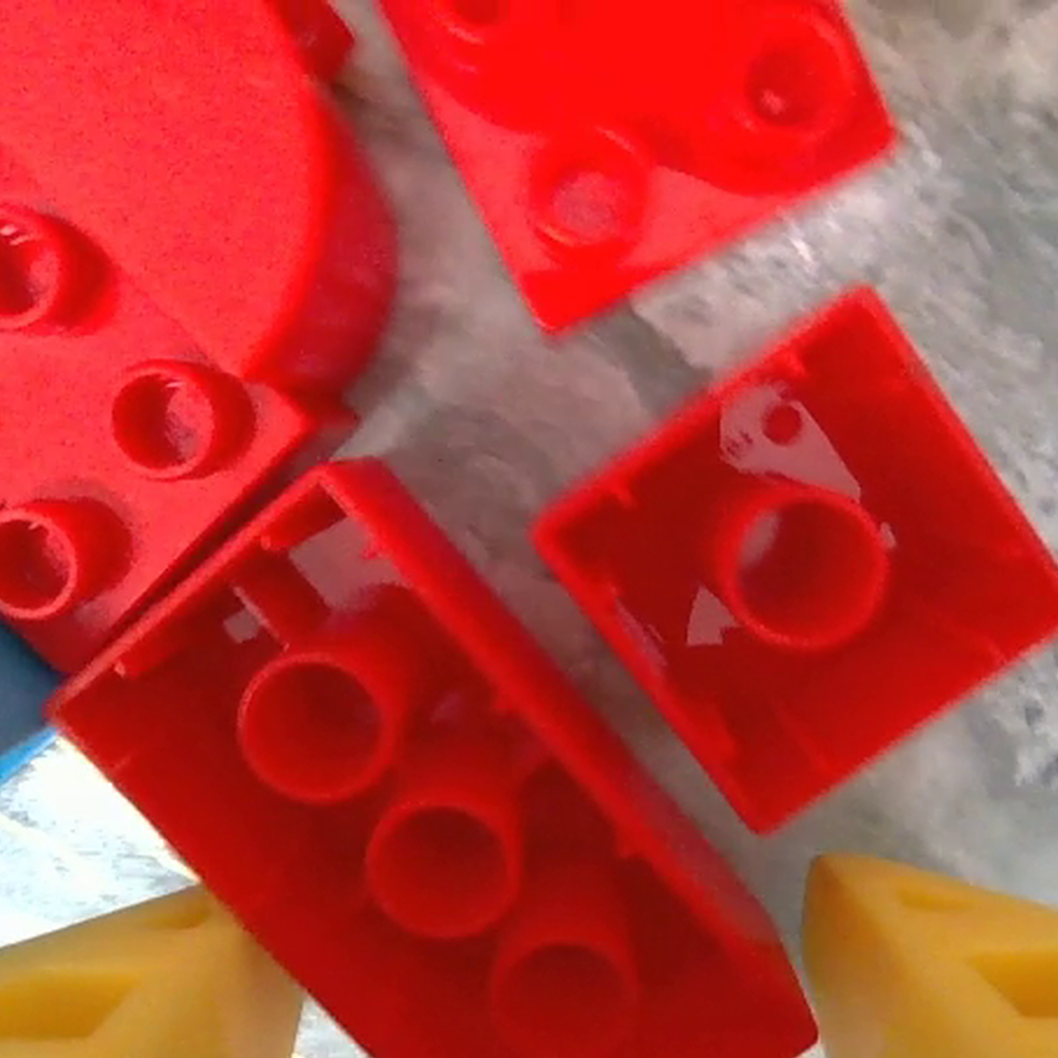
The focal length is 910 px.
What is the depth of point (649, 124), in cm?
6.9
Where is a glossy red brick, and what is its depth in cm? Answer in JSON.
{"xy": [807, 560], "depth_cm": 8.0}
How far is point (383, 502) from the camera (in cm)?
7.7
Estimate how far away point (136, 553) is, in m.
0.076
